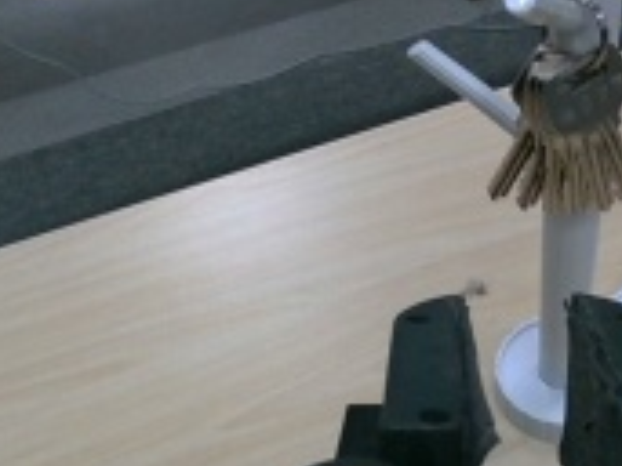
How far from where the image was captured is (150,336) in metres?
0.409

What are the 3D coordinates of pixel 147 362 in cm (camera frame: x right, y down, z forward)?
(-7.7, 6.3, 39.8)

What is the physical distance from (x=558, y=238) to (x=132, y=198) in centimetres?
135.8

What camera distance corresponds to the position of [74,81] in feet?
6.149

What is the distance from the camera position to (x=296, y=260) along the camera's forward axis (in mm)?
424

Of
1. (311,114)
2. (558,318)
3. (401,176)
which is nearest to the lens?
(558,318)

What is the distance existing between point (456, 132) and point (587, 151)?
25.3 centimetres

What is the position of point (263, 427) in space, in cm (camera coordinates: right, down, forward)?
(-2.0, 8.7, 35.7)

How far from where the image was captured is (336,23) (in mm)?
1864

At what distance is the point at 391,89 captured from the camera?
1657 mm

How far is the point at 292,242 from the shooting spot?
0.435 meters

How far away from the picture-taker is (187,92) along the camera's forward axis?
1.772 m

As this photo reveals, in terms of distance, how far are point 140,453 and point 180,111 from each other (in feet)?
4.660

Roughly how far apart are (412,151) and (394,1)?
4.949ft

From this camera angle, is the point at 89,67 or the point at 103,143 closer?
the point at 103,143

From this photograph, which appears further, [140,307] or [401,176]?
[401,176]

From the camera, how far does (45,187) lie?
5.347 ft

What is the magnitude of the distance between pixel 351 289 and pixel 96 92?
1.534 m

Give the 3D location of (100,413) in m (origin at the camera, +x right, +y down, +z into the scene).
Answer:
(-0.095, 0.084, 0.381)

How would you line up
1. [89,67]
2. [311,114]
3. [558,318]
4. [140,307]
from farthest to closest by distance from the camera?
[89,67]
[311,114]
[140,307]
[558,318]

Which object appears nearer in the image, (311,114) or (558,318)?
(558,318)

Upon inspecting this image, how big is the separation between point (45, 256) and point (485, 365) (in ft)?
0.834

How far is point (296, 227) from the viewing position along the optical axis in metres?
0.442
